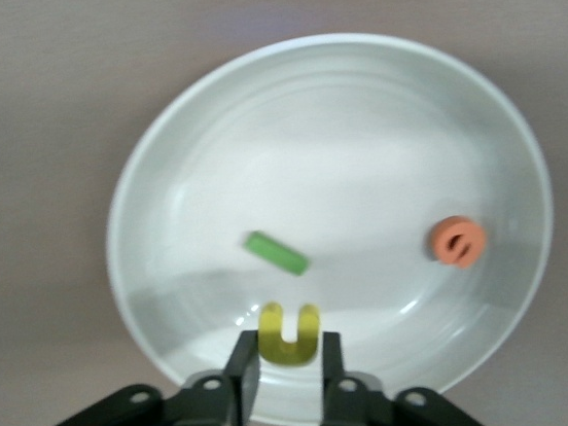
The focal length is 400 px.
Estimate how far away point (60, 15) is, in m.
0.153
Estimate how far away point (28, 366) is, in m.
0.214
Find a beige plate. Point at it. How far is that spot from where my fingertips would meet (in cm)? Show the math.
Where the fingertips would meet: at (292, 356), depth ~ 16.4 cm
Beige plate: at (347, 137), depth ~ 17.9 cm
Ahead = object depth - fingertip depth = 17.9 - 16.4 = 1.5 cm
Right of the fingertips ~ 2.4 cm
Down from the fingertips ~ -9.3 cm
Total distance = sqrt(ahead**2 + right**2 + down**2) = sqrt(1.5**2 + 2.4**2 + (-9.3)**2) = 9.7 cm
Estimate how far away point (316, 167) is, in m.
0.183
